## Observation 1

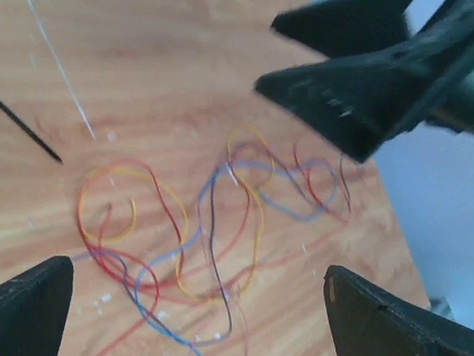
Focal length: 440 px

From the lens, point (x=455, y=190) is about 79.4 centimeters away.
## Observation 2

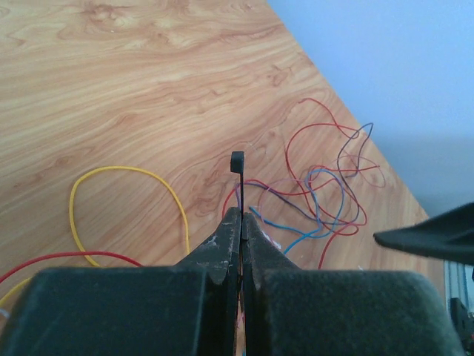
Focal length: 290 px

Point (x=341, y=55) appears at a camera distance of 56.4 centimeters.
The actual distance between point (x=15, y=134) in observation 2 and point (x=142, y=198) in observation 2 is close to 8.5 centimeters.
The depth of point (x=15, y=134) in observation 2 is 17.3 centimeters.
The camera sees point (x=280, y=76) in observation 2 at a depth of 42.7 centimeters.
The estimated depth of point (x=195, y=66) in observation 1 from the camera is 54.0 centimeters.
